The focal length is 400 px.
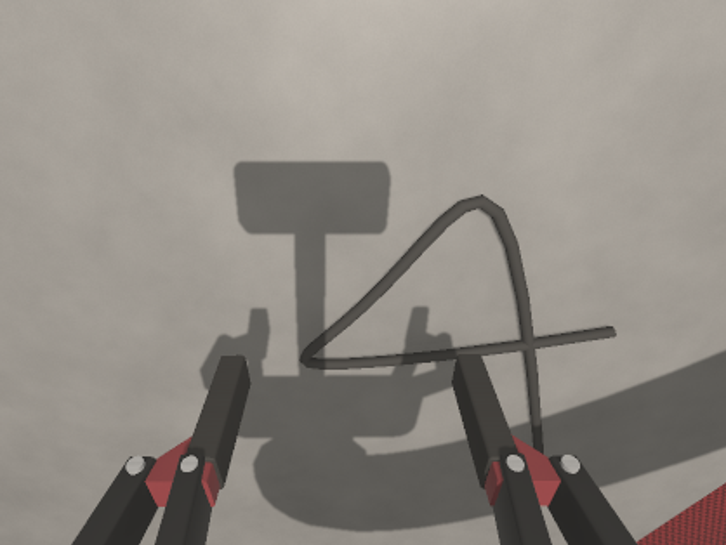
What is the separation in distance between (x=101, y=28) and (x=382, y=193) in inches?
5.16

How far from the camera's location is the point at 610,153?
185 mm

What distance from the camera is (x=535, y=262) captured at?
0.21 meters

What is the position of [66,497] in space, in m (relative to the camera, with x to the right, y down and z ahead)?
(-0.231, 0.174, 0.307)

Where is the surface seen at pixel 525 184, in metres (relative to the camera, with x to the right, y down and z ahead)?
(0.076, -0.042, 0.191)

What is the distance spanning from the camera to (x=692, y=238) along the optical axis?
0.21m

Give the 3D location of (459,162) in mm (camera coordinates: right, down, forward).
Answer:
(43, -51, 184)

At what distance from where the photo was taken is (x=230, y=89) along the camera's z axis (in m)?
0.16

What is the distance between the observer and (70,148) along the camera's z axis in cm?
17.2

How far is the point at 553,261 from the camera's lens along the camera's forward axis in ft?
0.70

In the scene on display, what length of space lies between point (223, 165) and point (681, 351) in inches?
11.04

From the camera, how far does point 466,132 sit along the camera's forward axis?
0.18 m

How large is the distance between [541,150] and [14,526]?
1.564 feet

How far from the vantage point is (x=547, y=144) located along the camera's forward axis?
182 mm

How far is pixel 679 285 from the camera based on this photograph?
0.23 m
